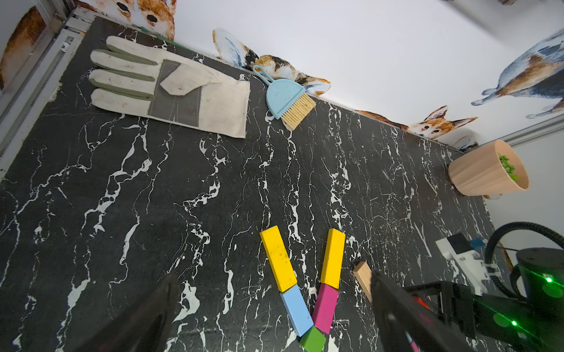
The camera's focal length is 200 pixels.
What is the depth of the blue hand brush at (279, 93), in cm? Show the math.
Real size ≈ 14.9 cm
Opposite edges: (253, 71), (305, 116)
Apparent size = √((305 - 253)² + (116 - 71)²) = 69 px
Depth = focal length × real size / apparent size = 200 × 14.9 / 69 = 43.2 cm
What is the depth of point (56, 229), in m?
0.238
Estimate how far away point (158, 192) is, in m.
0.291
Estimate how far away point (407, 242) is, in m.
0.445
